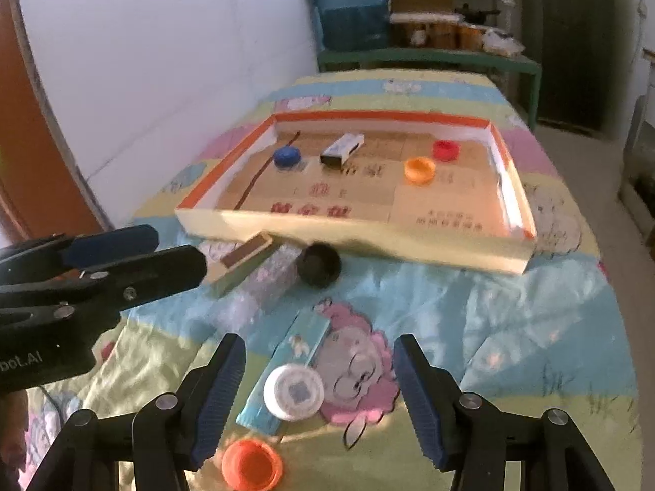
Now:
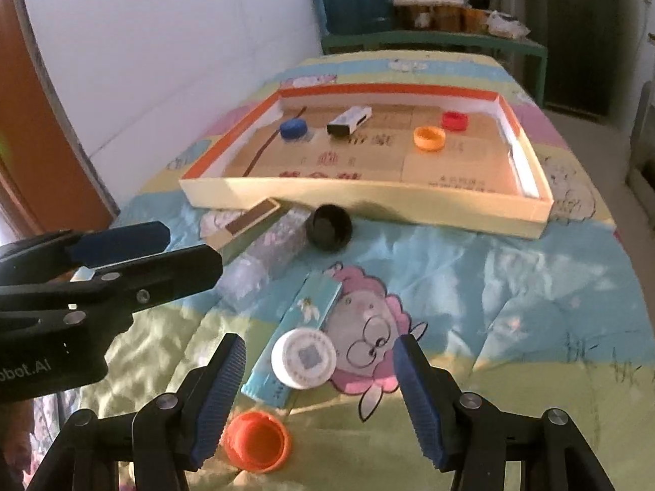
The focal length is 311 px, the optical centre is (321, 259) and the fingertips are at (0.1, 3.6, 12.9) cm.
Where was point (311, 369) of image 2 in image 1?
[301, 403]
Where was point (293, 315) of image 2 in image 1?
[284, 351]
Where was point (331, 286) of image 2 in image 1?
[319, 323]
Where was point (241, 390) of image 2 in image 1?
[236, 419]
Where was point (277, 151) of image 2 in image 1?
[271, 179]
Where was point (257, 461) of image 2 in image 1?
[251, 483]
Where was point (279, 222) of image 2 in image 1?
[271, 259]
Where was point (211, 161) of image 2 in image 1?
[207, 188]
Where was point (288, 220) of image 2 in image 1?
[280, 256]
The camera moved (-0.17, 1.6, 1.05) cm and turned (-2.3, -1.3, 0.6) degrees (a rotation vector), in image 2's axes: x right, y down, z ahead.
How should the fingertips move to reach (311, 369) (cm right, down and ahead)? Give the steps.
Same point in image 1: (301, 403)
Lens distortion: too large to triangulate
Depth by eye ~ 13.8 cm
Right of the camera ~ -0.4 cm
Down from the camera ~ 5.1 cm
Offset = (right, down, depth) - fingertips = (-0.4, 5.1, 13.8) - (0.1, 3.6, 12.9) = (-0.5, 1.5, 0.9) cm
Between the fingers? maybe
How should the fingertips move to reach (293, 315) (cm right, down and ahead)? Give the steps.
Same point in image 1: (284, 351)
Lens distortion: too large to triangulate
Depth by eye ~ 16.5 cm
Right of the camera = (x - centre x) * depth / focal length = (293 - 321) * 16.5 / 311 = -1.5 cm
Down from the camera = (y - centre y) * depth / focal length = (315 - 259) * 16.5 / 311 = 3.0 cm
Offset = (right, down, depth) - fingertips = (-1.5, 3.0, 16.5) - (0.1, 3.6, 12.9) = (-1.6, -0.6, 3.6) cm
Between the fingers? no
